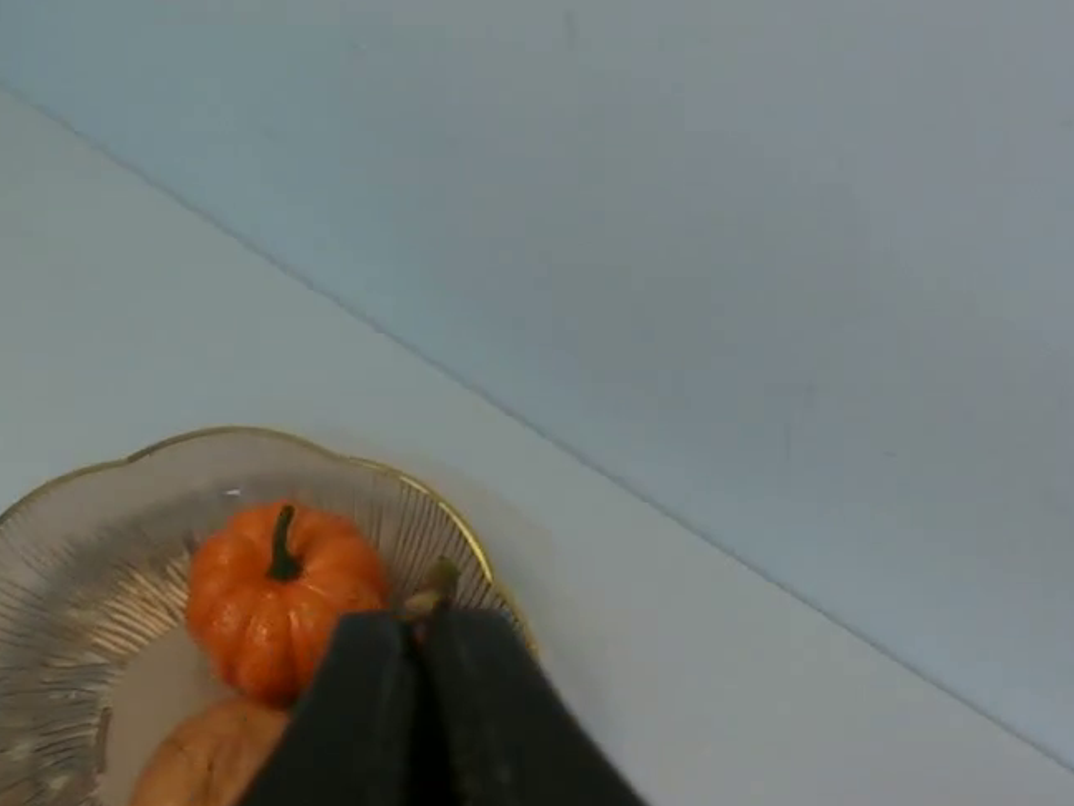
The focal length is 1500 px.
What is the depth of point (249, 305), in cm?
79.7
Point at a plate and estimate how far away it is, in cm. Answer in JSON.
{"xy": [55, 674], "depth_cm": 62.8}
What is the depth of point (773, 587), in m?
0.658
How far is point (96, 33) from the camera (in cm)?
78.7
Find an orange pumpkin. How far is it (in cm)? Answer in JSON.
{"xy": [284, 571], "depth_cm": 61.0}
